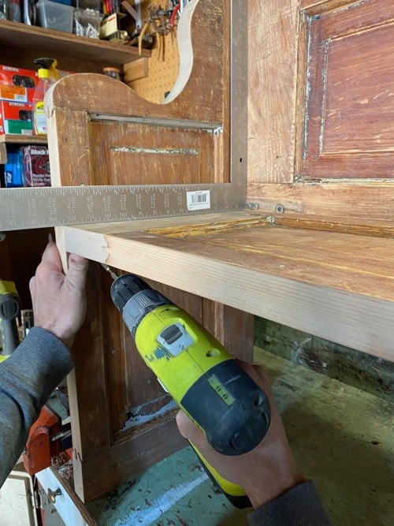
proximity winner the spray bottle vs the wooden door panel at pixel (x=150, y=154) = The wooden door panel.
